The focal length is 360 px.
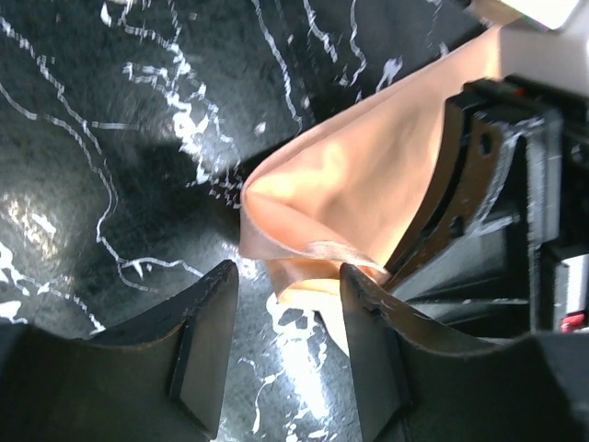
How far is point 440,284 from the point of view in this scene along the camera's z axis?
0.16 metres

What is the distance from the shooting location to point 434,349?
63 millimetres

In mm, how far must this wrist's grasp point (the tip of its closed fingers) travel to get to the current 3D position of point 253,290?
56

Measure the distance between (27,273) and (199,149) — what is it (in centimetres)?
8.9

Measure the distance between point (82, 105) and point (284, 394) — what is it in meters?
0.20

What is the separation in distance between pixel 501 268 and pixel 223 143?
0.444 ft

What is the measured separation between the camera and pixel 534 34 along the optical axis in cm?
12.1

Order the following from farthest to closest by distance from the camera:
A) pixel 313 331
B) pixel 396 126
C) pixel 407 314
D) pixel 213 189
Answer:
pixel 313 331, pixel 396 126, pixel 213 189, pixel 407 314

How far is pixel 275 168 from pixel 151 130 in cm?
5.7

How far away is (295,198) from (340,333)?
3.90 inches

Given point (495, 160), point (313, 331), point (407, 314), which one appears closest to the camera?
point (407, 314)

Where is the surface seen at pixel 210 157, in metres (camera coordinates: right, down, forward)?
(-0.040, -0.031, 0.168)

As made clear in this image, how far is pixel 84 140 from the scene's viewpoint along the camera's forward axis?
0.471 feet

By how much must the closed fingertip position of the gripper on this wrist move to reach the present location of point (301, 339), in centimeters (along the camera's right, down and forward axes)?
(0.5, 5.2, 7.4)

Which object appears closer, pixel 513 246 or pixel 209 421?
pixel 209 421

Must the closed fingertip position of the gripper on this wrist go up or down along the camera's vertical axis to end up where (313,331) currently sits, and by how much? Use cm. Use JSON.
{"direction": "down", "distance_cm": 4.8}

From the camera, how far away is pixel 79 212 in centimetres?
15.0

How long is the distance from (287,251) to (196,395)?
6.4 cm

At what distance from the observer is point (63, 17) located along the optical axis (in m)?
0.13

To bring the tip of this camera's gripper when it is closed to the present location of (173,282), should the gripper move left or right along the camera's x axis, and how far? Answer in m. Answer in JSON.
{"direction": "left", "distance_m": 0.058}

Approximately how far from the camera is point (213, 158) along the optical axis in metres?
0.17

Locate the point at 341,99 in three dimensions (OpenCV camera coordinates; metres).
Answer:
(0.024, -0.066, 0.190)

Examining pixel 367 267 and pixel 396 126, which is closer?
pixel 367 267

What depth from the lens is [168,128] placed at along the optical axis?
0.513 ft

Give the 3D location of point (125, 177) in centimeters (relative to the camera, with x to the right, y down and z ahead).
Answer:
(-7.4, -2.0, 15.4)

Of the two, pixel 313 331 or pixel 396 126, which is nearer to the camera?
pixel 396 126

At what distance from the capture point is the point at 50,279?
0.15 metres
